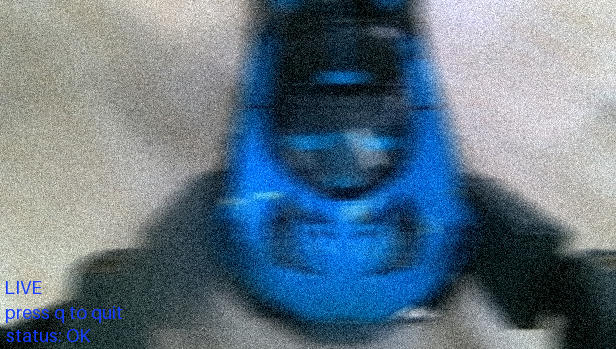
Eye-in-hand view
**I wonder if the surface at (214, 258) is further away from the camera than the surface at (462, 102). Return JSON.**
{"value": false}

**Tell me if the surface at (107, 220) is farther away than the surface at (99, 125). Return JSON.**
{"value": false}

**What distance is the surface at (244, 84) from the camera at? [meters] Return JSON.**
{"value_m": 0.108}

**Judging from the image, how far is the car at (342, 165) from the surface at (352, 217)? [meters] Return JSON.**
{"value_m": 0.014}

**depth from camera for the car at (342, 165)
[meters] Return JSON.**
{"value_m": 0.090}

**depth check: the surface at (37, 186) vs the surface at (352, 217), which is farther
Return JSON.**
{"value": "surface at (37, 186)"}

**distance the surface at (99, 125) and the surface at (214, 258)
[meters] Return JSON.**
{"value_m": 0.087}

